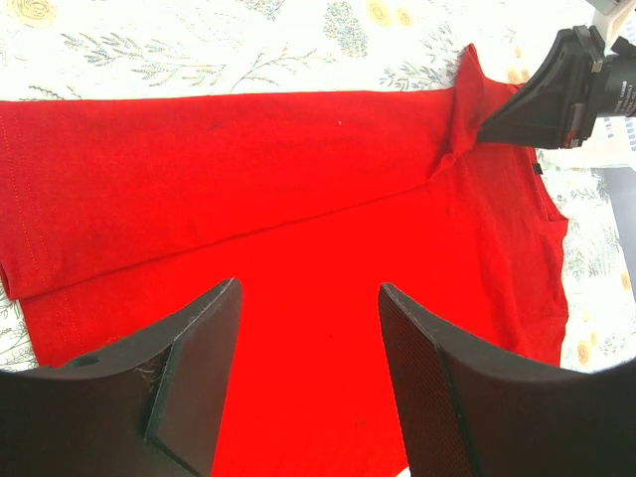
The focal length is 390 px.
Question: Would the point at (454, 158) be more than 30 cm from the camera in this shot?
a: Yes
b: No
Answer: a

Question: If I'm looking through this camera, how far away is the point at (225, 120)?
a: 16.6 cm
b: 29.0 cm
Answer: b

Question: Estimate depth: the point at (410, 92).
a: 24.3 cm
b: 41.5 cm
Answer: b

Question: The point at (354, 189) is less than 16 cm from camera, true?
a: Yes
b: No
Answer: b

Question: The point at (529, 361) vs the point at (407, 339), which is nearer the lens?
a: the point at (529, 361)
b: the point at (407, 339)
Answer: a

